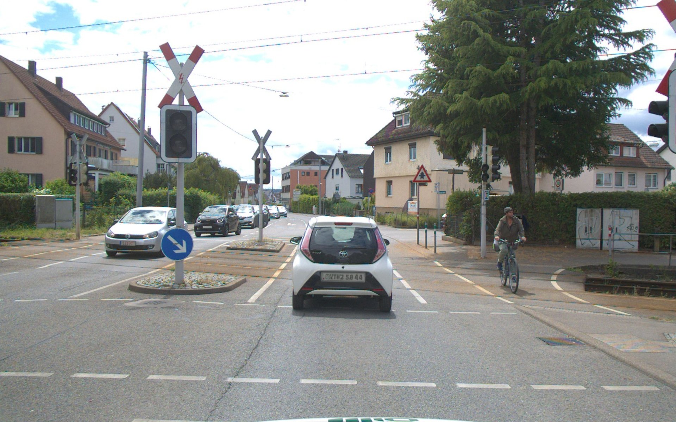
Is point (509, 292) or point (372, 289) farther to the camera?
point (509, 292)

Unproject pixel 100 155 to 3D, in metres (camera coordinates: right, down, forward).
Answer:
(-24.06, -4.92, 56.15)

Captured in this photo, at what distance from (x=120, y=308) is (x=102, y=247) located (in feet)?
44.7

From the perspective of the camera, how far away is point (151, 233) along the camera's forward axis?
17191mm

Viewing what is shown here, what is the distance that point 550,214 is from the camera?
68.7ft

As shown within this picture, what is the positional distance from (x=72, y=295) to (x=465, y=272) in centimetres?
964

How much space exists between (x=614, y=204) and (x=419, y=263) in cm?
808

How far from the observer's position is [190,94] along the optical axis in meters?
10.5

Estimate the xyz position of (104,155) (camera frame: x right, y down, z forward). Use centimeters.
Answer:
(-2439, -505, 5799)

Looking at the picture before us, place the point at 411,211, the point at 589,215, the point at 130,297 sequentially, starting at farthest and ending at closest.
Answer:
the point at 411,211 > the point at 589,215 > the point at 130,297

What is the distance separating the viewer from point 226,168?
6806cm

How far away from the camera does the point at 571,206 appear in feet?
67.5

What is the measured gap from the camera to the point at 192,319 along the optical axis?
792 cm

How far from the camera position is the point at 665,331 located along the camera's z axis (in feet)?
24.9

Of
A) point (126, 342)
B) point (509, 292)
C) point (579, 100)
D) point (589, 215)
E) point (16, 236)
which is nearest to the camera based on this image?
point (126, 342)

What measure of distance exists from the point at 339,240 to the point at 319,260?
0.42m

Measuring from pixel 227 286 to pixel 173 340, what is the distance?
13.2 ft

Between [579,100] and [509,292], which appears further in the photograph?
[579,100]

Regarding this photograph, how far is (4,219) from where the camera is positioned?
88.8ft

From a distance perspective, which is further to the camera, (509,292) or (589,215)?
(589,215)

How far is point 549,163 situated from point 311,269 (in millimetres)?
20800

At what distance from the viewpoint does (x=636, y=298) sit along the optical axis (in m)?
11.4

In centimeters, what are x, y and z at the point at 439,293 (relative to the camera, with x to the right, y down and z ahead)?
(195, 166, 1150)
